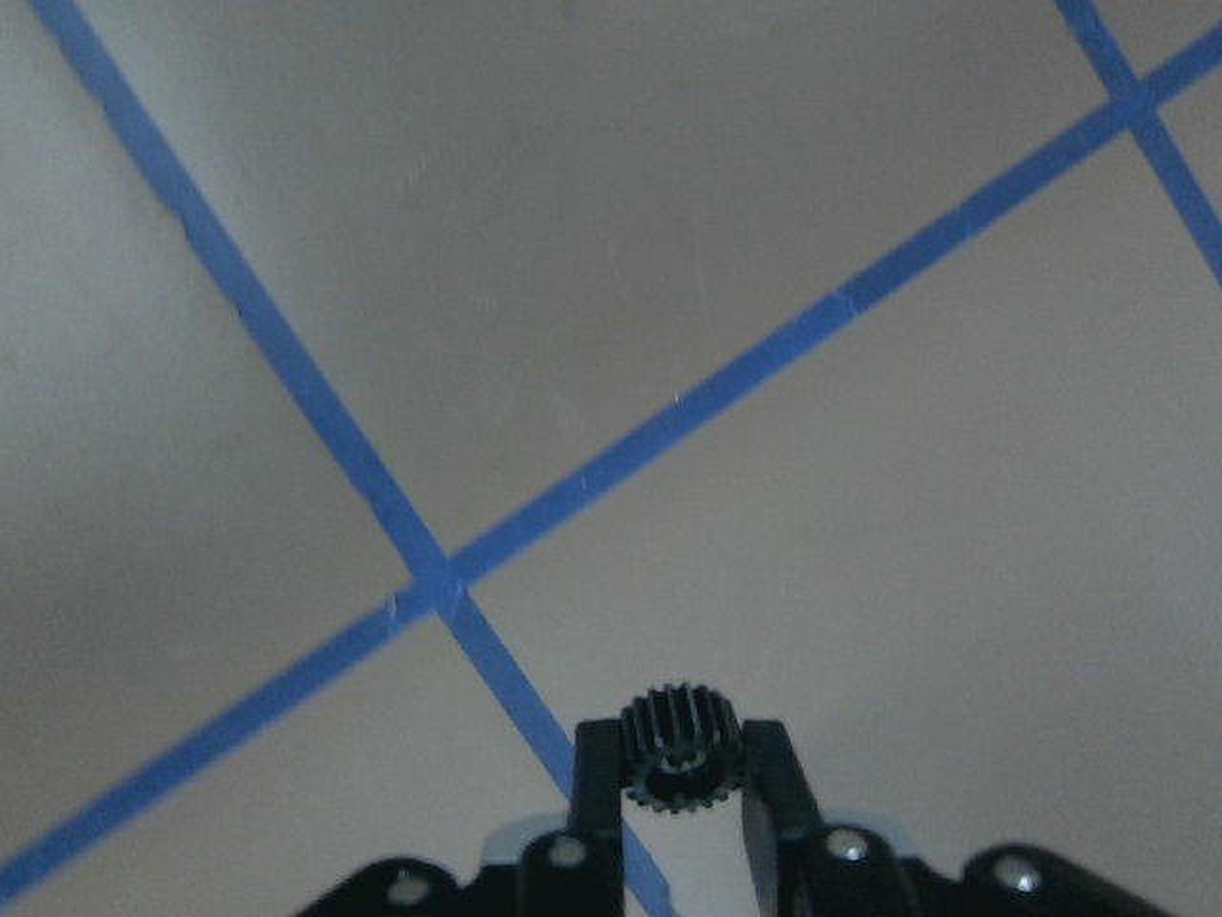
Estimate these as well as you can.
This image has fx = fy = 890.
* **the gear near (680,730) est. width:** 2cm
